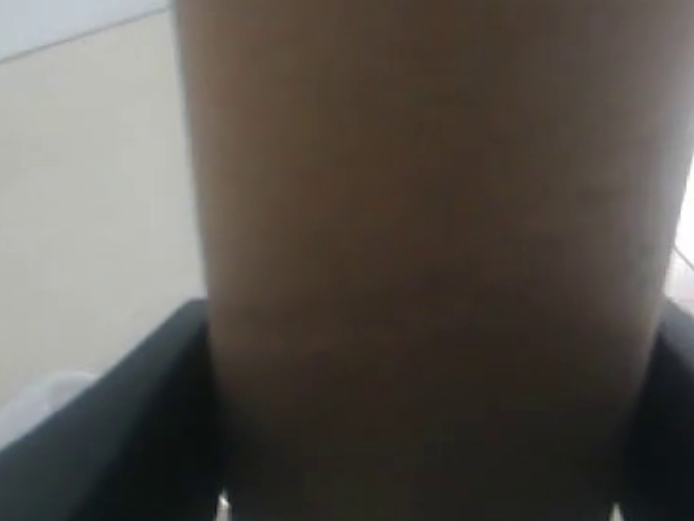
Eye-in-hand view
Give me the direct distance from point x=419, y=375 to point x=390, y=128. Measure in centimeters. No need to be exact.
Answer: 3 cm.
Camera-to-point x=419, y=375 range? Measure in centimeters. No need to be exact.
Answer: 9 cm.
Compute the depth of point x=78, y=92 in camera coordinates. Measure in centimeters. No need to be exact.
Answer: 59 cm.
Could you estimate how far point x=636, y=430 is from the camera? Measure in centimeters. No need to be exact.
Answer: 11 cm.
